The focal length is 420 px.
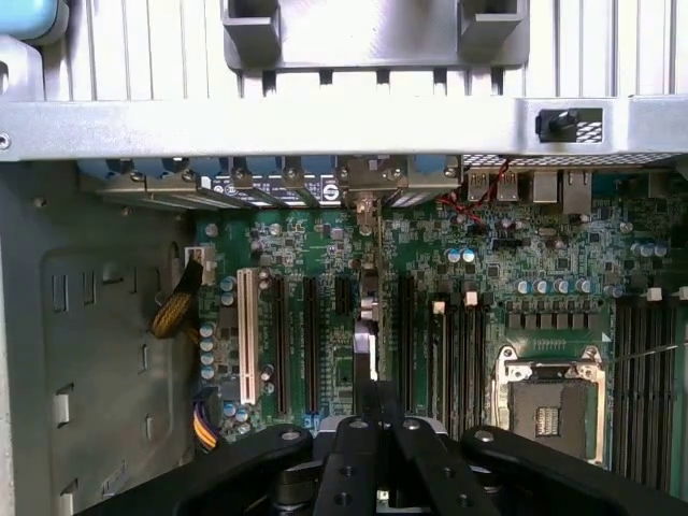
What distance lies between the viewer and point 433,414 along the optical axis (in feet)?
0.906

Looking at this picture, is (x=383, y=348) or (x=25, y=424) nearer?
(x=25, y=424)

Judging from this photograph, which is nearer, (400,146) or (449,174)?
(400,146)

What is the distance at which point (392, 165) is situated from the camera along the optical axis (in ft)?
0.533

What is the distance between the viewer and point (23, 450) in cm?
13.9

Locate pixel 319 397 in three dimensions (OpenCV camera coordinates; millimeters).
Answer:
(-16, 89, 280)

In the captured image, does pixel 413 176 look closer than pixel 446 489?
No

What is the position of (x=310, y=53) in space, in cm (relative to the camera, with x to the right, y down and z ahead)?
(-2.2, -14.2, 28.4)

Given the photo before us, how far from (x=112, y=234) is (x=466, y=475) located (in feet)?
0.585

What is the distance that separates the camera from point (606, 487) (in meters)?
0.080

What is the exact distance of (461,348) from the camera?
275mm

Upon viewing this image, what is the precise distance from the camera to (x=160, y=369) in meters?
0.240

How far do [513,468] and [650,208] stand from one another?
25.6cm

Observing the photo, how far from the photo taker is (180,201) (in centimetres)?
20.5

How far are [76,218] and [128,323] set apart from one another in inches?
2.44

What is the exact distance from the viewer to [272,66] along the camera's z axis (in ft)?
0.938

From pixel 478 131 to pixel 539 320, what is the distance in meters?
0.189
